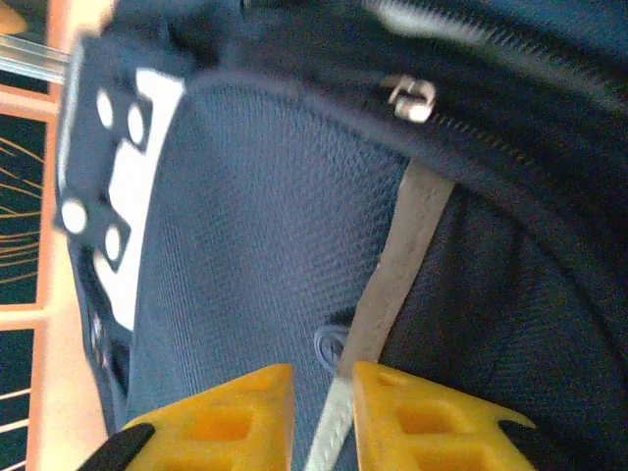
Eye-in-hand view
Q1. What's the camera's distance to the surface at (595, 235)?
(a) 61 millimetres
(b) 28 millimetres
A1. a

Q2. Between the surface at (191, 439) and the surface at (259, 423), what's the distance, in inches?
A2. 0.5 inches

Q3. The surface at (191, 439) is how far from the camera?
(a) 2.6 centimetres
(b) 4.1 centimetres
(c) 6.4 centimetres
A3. c

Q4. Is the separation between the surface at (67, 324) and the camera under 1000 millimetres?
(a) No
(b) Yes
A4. b

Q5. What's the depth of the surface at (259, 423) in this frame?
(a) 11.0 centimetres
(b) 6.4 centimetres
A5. b

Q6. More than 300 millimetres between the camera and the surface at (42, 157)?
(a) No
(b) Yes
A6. b

